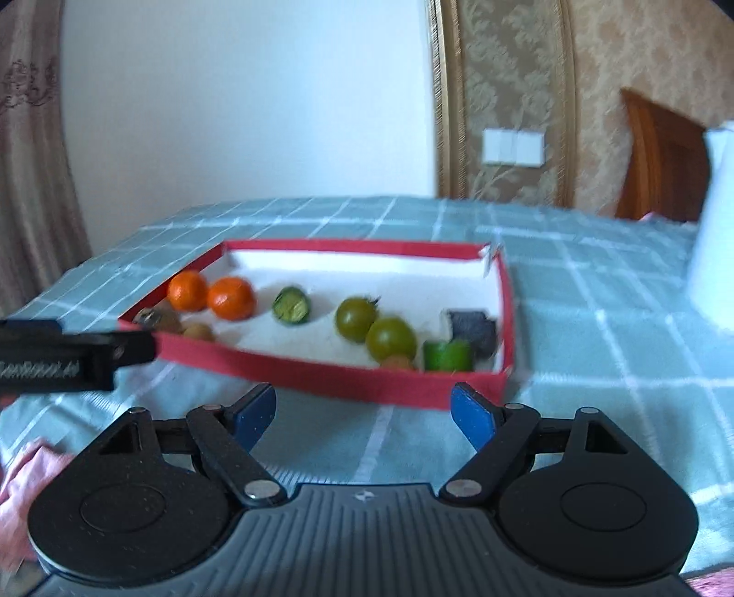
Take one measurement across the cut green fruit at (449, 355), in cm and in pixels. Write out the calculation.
True size ≈ 3.0 cm
Edges: (423, 355), (473, 355)
Apparent size = 473 - 423 = 50 px
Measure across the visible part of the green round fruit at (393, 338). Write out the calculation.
True size ≈ 3.3 cm
Edges: (365, 341), (415, 337)
Apparent size = √((415 - 365)² + (341 - 337)²) = 50 px
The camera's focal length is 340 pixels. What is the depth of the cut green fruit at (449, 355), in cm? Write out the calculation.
Depth = focal length · true size / apparent size = 340 · 3.0 / 50 = 20.4 cm
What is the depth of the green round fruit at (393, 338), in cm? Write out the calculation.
Depth = focal length · true size / apparent size = 340 · 3.3 / 50 = 22.4 cm
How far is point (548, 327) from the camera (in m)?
0.262
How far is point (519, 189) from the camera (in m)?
0.827
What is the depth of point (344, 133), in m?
0.842
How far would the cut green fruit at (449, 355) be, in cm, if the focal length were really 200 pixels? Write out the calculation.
Depth = focal length · true size / apparent size = 200 · 3.0 / 50 = 12.0 cm
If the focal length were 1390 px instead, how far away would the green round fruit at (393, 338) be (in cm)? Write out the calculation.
Depth = focal length · true size / apparent size = 1390 · 3.3 / 50 = 91.7 cm
